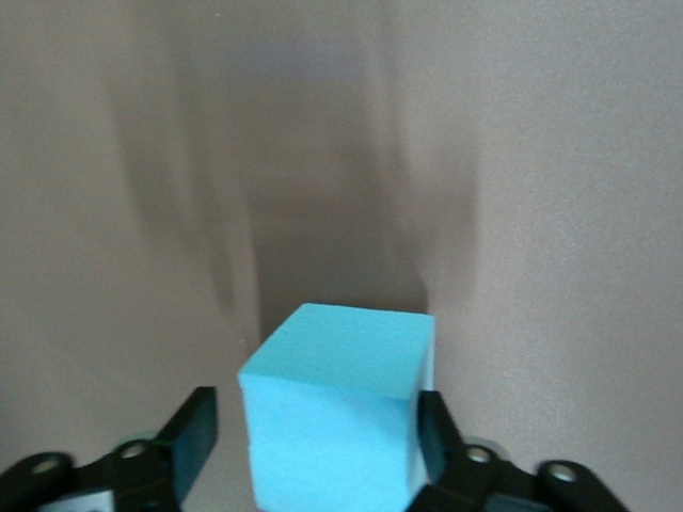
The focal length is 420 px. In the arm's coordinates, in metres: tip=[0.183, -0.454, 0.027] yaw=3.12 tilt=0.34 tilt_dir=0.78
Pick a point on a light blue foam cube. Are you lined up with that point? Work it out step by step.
Light blue foam cube: pixel (335, 411)
Spot straight below the gripper: (318, 416)
Error right in the picture: about 0.013 m
Error up in the picture: about 0.024 m
Picture right, in the arm's axes = (cos(yaw), sin(yaw)) = (cos(3.12), sin(3.12)) = (-1.000, 0.022)
Picture up, in the arm's axes = (-sin(yaw), cos(yaw)) = (-0.022, -1.000)
Move = error right * picture right + error up * picture up = 0.013 * (-1.000, 0.022) + 0.024 * (-0.022, -1.000) = (-0.014, -0.024) m
New position = tip + move = (0.183, -0.454) + (-0.014, -0.024) = (0.169, -0.478) m
Length of the move = sqrt((-0.014)^2 + (-0.024)^2) = 0.028 m
Lined up (within 0.02 m)? 0.028 >= 0.02, so no
